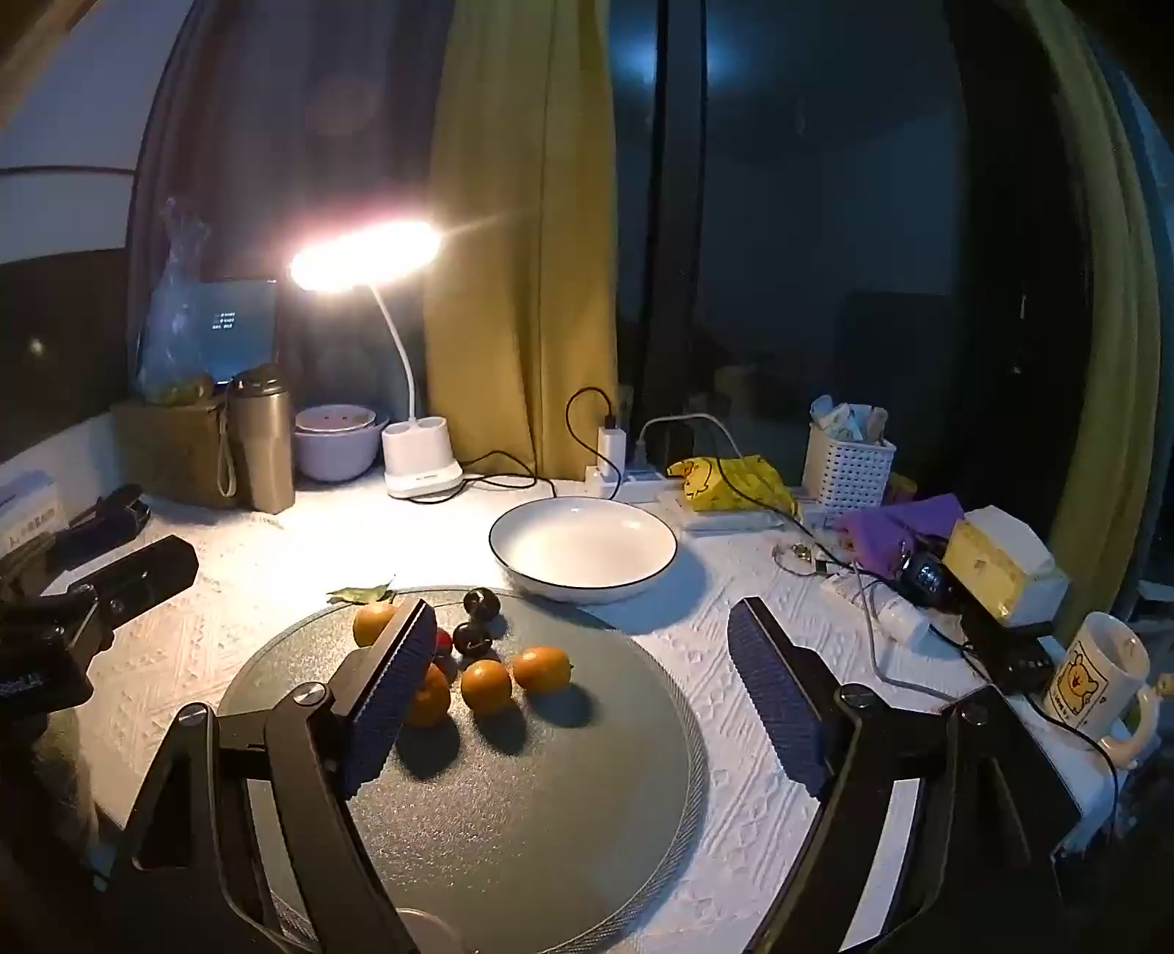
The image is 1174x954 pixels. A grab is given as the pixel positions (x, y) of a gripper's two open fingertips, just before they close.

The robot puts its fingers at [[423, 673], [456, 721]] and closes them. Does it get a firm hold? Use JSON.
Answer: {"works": false, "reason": "slips"}

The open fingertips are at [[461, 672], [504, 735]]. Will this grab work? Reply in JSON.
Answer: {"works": true}

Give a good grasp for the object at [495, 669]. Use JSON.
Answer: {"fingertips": [[456, 683], [517, 720]]}

